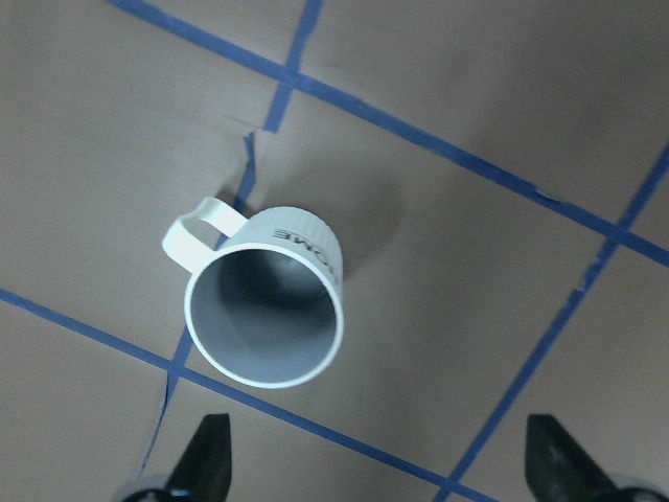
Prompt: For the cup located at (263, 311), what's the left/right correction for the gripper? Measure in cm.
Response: Left by 6.5 centimeters.

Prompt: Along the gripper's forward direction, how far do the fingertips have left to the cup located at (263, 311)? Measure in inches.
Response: About 7.0 inches.

